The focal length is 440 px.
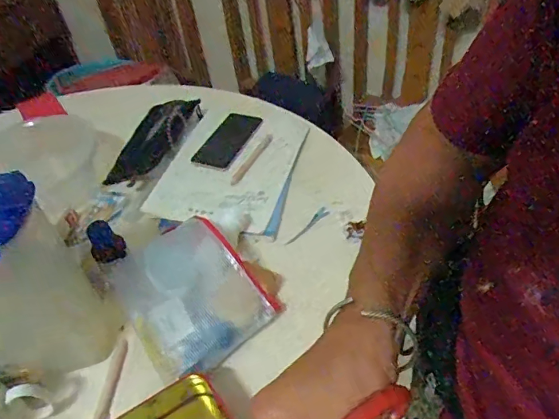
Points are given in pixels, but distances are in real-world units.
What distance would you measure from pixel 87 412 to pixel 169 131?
0.472m

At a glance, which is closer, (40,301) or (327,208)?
(40,301)

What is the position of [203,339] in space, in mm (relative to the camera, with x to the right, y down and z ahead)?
(-89, 152, 513)

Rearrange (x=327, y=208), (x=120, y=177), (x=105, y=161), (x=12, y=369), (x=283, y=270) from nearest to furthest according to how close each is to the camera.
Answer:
(x=12, y=369)
(x=283, y=270)
(x=327, y=208)
(x=120, y=177)
(x=105, y=161)

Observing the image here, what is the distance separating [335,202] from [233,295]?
0.762 feet

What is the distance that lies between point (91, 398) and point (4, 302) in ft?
0.495

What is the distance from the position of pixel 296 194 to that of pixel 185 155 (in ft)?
0.733

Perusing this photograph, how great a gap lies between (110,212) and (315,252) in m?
0.333

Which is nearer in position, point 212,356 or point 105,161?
point 212,356

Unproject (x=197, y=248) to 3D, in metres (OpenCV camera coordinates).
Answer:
(-0.107, 0.051, 0.577)

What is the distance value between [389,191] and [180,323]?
0.303m

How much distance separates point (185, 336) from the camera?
1.675ft

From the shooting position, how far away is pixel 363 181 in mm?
701

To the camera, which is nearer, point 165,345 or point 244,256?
point 165,345

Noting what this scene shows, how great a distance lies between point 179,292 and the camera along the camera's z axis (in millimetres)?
543

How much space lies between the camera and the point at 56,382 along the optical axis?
51.7 cm

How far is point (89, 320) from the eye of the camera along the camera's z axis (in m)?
0.551

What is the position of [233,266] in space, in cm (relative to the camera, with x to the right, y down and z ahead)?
(-5.8, 7.1, 55.2)

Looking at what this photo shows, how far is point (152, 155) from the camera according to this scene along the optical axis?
30.52 inches

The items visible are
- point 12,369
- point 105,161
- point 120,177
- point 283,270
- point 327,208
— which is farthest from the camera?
point 105,161

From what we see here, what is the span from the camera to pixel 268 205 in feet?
2.268

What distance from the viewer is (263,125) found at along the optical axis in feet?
2.733

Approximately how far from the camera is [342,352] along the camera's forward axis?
0.261 metres
